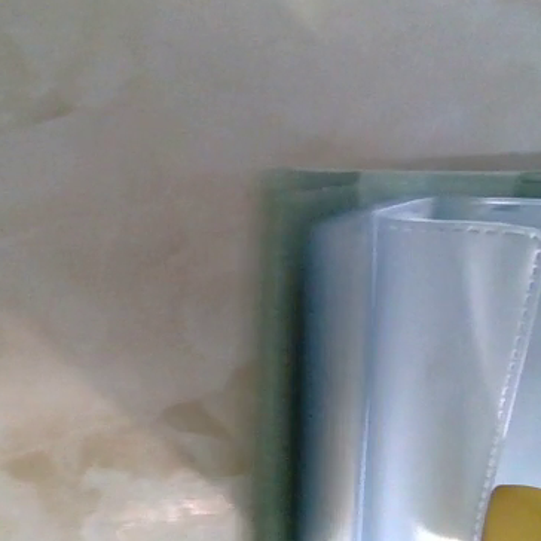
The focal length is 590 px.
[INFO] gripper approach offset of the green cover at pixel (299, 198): 5 centimeters
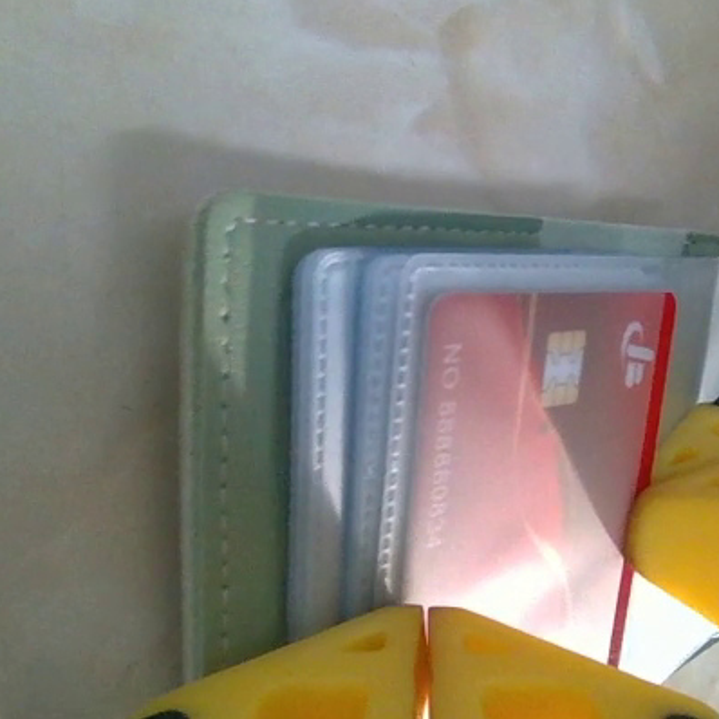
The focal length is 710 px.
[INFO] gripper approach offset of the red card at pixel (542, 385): 2 centimeters
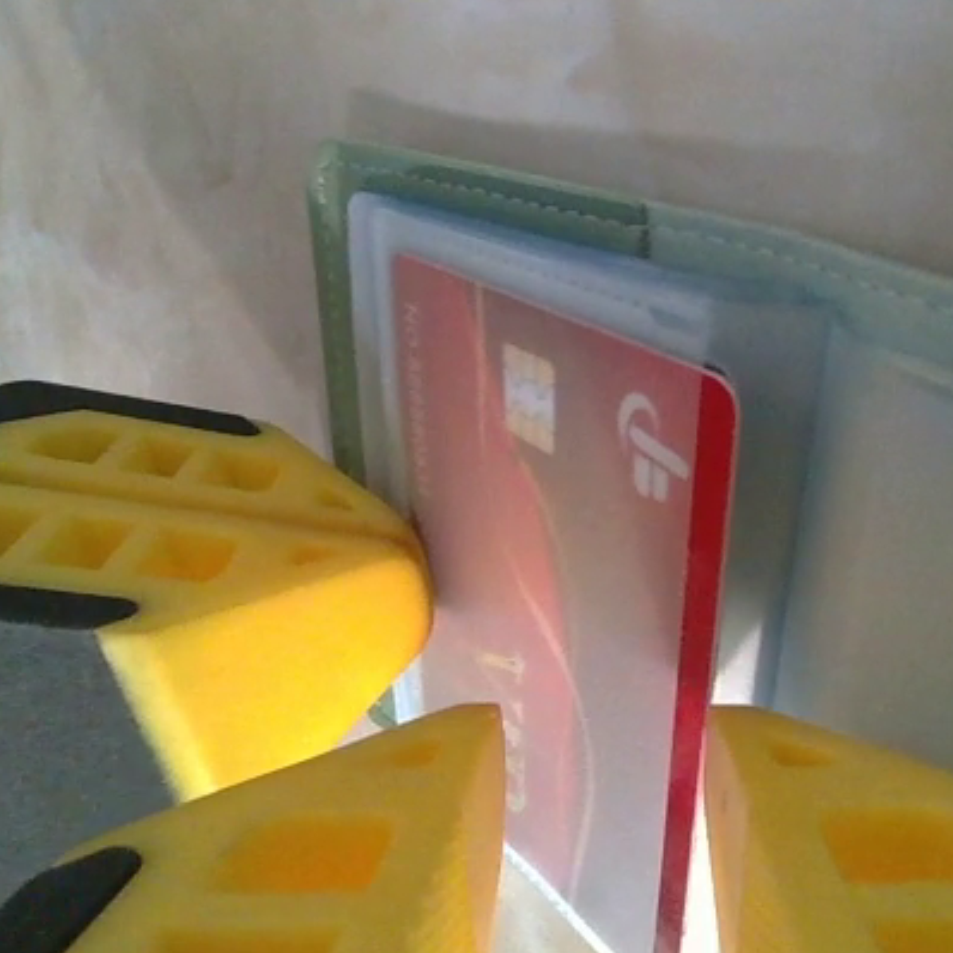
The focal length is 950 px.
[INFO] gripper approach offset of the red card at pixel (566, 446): 2 centimeters
